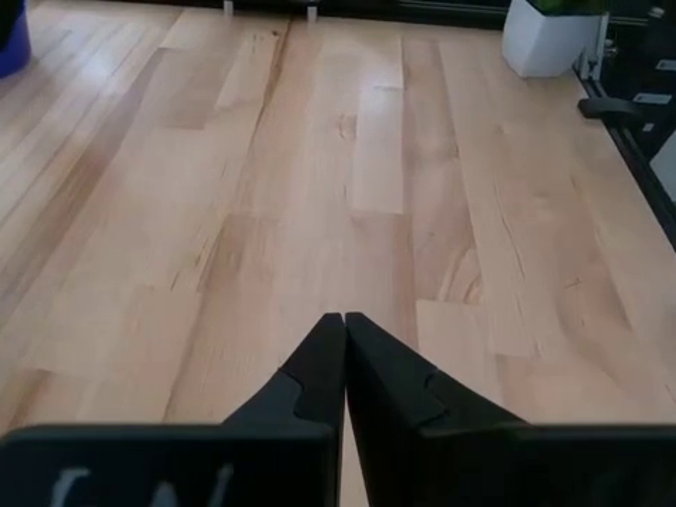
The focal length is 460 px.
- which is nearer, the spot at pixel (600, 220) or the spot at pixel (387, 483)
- the spot at pixel (387, 483)
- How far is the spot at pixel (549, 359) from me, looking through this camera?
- 28.9 cm
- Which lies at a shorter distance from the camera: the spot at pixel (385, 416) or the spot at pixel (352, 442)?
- the spot at pixel (385, 416)
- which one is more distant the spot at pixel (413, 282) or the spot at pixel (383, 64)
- the spot at pixel (383, 64)
